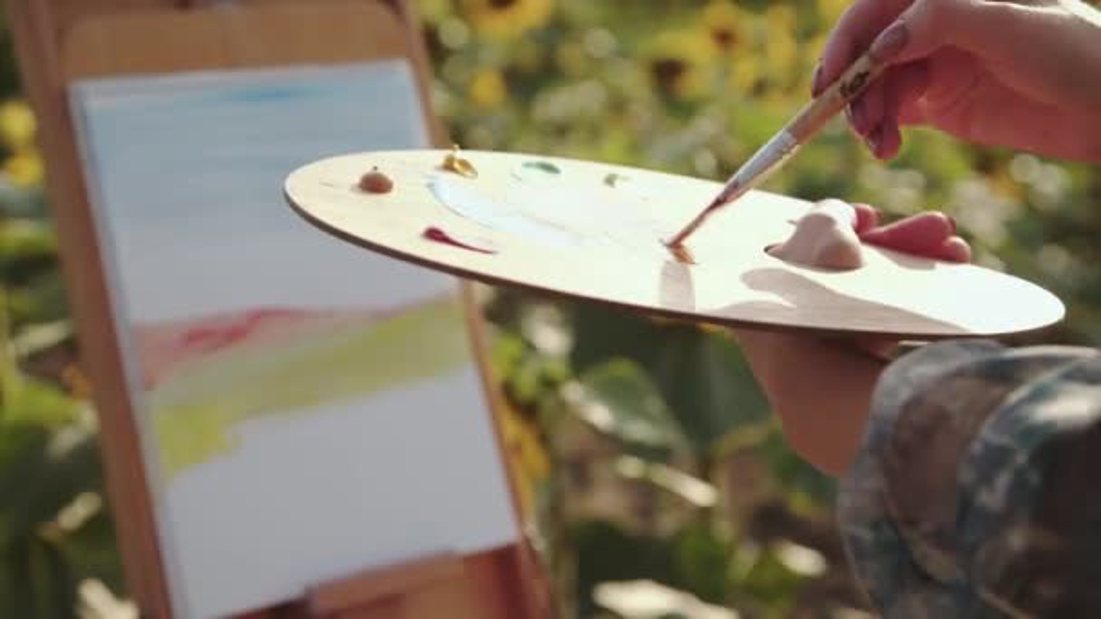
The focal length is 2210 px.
Q1. What's the real length of the wooden palette, longest dimension, in inches? Just the number.
A1. 14.3

Q2. Give the depth of the wooden palette relative to the camera. Measure in inches. Just the number.
A2. 40.7

Q3. Depth to the paintbrush, please. Measure in inches. Just the number.
A3. 42.5

